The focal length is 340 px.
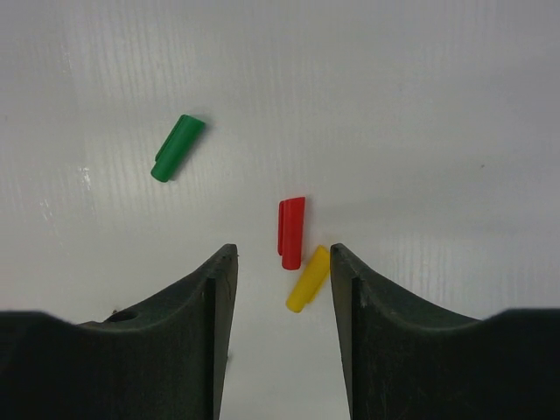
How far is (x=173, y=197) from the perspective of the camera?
202 mm

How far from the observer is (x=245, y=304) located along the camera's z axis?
211 mm

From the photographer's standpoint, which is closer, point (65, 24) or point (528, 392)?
point (528, 392)

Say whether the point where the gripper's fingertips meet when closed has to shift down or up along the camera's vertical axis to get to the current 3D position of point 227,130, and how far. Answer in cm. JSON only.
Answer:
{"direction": "up", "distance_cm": 6.3}

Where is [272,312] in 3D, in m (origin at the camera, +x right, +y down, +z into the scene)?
(-0.008, 0.060, 0.210)

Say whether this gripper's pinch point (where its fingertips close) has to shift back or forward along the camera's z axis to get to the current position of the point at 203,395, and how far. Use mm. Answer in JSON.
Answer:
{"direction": "back", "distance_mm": 60}

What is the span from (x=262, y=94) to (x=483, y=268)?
6.16 inches

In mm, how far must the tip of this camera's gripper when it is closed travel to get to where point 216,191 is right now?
69

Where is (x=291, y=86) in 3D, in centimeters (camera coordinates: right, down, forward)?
(0.3, -6.9, 18.4)

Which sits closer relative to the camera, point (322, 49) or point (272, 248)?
point (322, 49)

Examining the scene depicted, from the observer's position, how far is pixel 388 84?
179 millimetres

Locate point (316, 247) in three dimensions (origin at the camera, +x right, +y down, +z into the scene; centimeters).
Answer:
(1.8, 1.9, 19.9)

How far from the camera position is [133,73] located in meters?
0.19

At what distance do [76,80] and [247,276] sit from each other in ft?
0.49

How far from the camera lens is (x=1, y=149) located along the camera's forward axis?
0.21m

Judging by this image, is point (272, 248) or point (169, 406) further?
point (272, 248)

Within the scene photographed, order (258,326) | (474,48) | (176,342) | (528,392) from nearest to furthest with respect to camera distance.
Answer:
(528,392) → (176,342) → (474,48) → (258,326)

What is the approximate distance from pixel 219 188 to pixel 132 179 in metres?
0.05

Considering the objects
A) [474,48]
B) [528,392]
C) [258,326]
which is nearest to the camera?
[528,392]

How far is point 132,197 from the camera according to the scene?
205 mm

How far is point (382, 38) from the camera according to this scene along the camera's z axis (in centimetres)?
17.5

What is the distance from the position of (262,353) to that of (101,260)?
0.12 meters

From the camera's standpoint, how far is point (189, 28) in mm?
183

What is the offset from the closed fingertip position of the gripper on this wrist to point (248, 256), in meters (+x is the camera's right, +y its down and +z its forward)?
(-0.021, 0.009, 0.055)

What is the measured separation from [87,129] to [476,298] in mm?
247

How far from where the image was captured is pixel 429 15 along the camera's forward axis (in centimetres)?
17.0

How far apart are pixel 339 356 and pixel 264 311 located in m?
0.05
